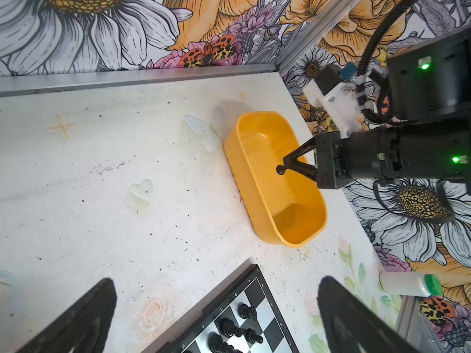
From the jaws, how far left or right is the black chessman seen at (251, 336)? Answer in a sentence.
Laterally, the black chessman seen at (251, 336) lies away from the gripper tips by 51 mm to the right.
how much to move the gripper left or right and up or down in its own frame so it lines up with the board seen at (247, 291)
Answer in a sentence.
In the gripper frame, pointing the fingers straight at the board seen at (247, 291) calls for a shift of 49 mm to the right and 220 mm down.
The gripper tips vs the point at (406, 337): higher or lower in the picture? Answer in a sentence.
The gripper tips are higher in the picture.
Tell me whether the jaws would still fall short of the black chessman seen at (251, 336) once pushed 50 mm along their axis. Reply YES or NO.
YES
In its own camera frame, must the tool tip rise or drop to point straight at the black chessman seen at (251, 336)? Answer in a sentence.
The gripper, to aim squarely at the black chessman seen at (251, 336), must move in the image down.
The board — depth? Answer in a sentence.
Measured from the camera, the board is 332 mm away.
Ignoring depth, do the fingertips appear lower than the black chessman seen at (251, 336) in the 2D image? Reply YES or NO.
NO.
